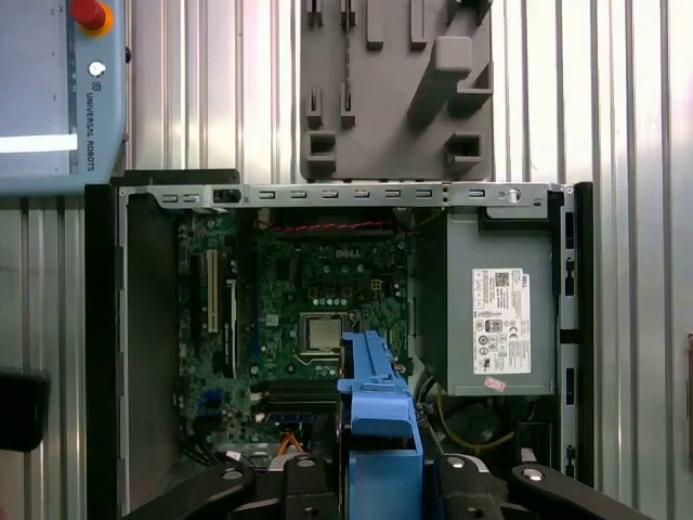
Query: Straight-line distance, the teach pendant at column 54, row 87 to the blue carrier at column 378, row 407?
A. 16.3 centimetres
B. 28.2 centimetres
C. 48.7 centimetres
Result: C
Query: Work out how much farther pixel column 167, row 317 lies from the camera than the blue carrier at column 378, row 407 does.
A. 28.5 centimetres
B. 14.5 centimetres
Result: A
Query: how far away is the teach pendant at column 54, row 87 from the camera in this shot
A. 24.2 centimetres
B. 43.4 centimetres
Result: B
Query: farther from camera: the grey power supply box at column 501, row 302 than pixel column 118, row 53?
A. No
B. Yes
Result: A
Query: distance from the grey power supply box at column 501, row 302 to pixel column 167, row 317?
A. 79.7 centimetres
B. 19.0 centimetres
C. 49.4 centimetres
D. 30.7 centimetres
Result: D
Query: Looking at this photo, what's the depth of pixel column 589, row 304?
A. 21.1 centimetres
B. 30.3 centimetres
C. 14.7 centimetres
D. 10.3 centimetres
Result: B
Query: Tell me the distance from the viewpoint to pixel column 354, row 107.
A. 46.5 centimetres
B. 28.6 centimetres
Result: A
